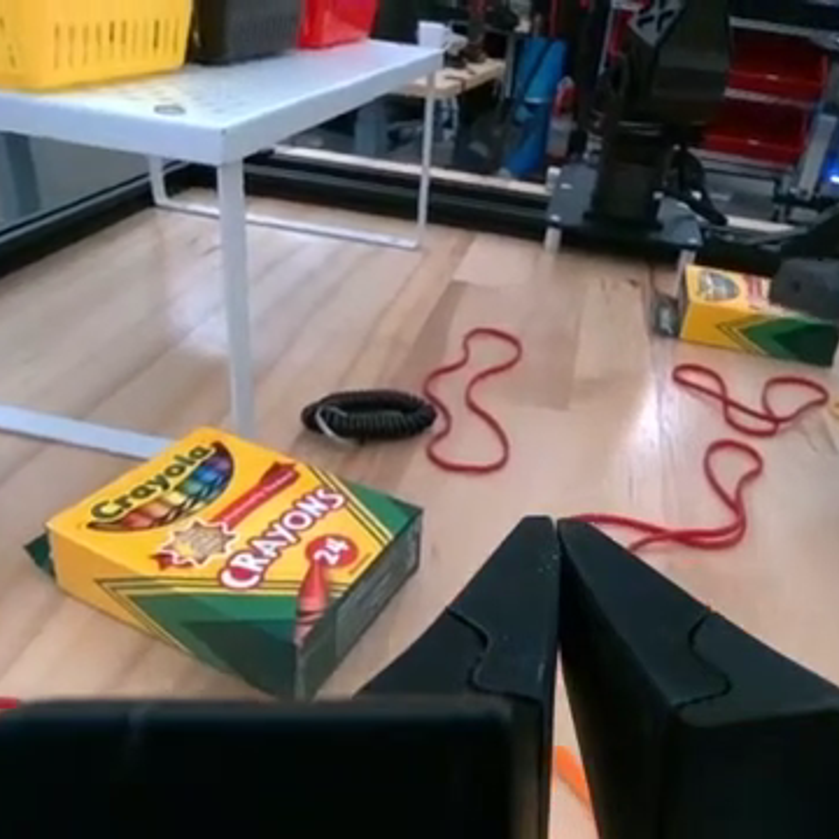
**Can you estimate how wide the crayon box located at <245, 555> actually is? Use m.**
0.100

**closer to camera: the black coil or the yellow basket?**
yellow basket

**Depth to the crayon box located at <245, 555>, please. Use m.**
0.230

